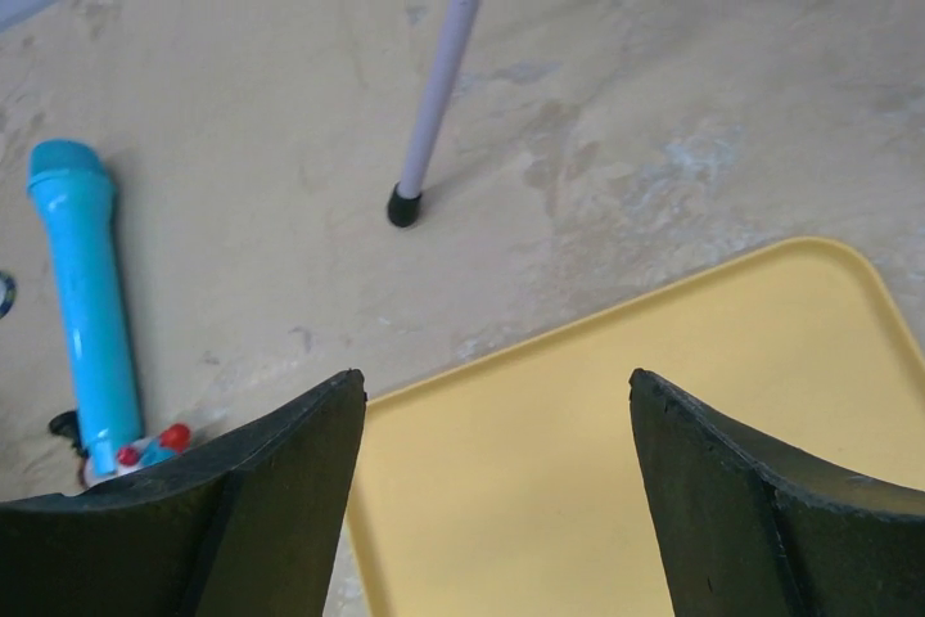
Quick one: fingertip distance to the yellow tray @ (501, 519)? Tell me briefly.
The distance from the fingertips to the yellow tray @ (501, 519) is 175 millimeters.
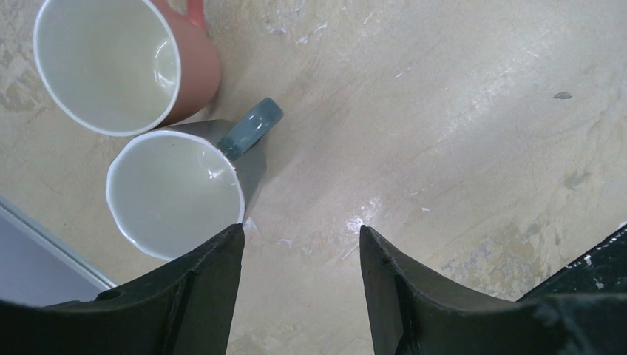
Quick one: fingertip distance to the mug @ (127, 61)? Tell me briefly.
The distance from the fingertips to the mug @ (127, 61) is 183 millimeters.
